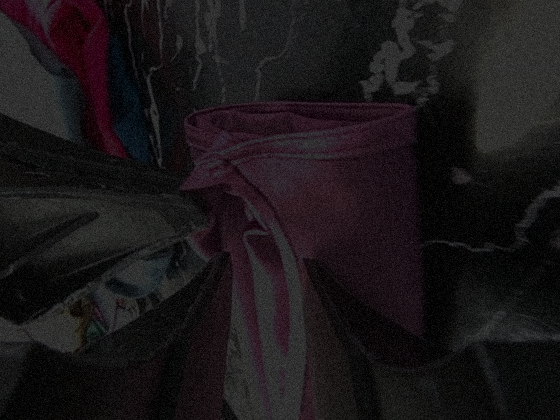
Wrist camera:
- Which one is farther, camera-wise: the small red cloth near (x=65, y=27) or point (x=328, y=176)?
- The small red cloth near (x=65, y=27) is farther.
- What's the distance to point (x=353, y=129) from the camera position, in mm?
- That's 105 millimetres.
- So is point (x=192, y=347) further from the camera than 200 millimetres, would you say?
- No
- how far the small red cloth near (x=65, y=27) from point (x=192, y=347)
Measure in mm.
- Straight line: 251 millimetres.
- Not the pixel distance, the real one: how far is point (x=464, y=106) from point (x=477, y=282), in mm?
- My estimate is 48 millimetres.
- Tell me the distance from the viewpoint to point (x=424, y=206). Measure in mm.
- Roughly 126 millimetres.
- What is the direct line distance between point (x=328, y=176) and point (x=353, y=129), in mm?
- 15 millimetres
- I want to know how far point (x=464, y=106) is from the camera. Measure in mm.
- I'd estimate 106 millimetres.
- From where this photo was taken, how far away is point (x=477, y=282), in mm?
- About 120 millimetres from the camera.
